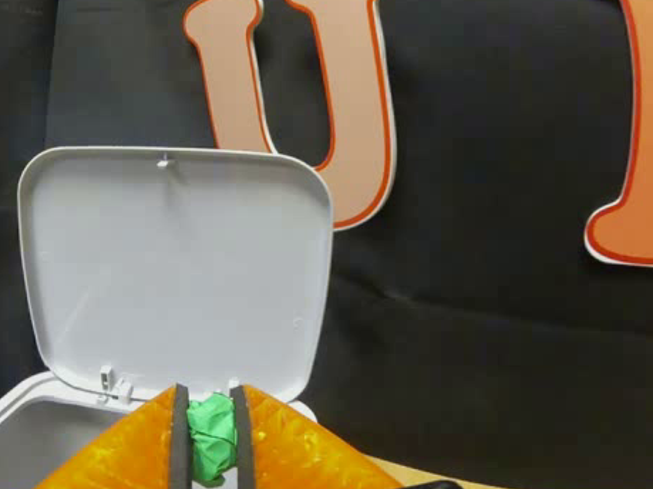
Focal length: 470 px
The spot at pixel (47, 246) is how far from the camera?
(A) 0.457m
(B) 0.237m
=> (B) 0.237m
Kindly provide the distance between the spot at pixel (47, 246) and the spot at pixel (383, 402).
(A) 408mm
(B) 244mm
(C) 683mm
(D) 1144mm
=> (A) 408mm
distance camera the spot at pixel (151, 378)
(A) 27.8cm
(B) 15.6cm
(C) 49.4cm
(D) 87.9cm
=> (A) 27.8cm
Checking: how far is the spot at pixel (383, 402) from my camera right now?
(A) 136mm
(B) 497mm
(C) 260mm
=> (B) 497mm
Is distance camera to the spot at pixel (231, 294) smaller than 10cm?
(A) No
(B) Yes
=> (A) No
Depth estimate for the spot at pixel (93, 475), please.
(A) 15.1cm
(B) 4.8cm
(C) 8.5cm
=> (C) 8.5cm
